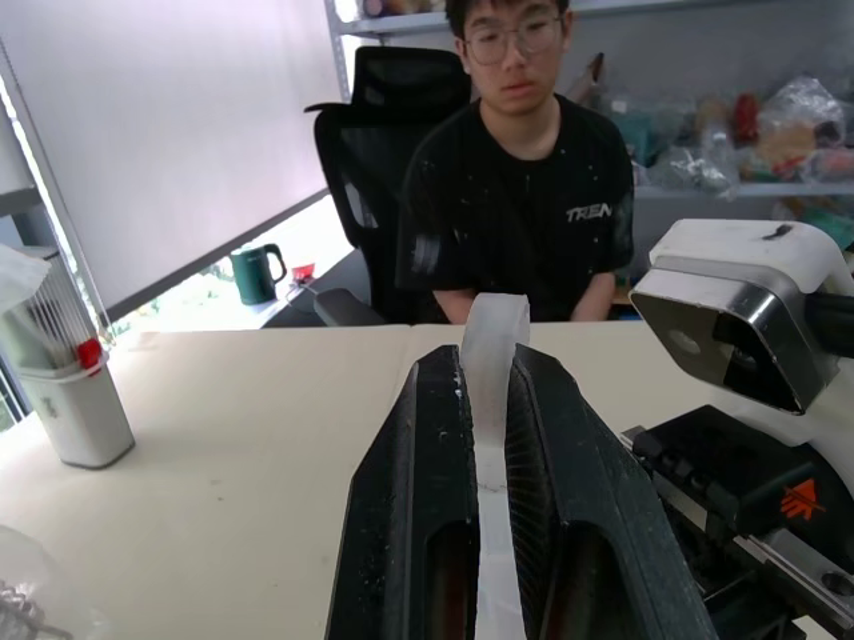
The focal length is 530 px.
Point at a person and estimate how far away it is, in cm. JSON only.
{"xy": [527, 187], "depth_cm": 90.5}
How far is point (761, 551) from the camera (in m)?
0.125
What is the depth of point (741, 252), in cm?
12.6
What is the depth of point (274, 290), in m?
1.600
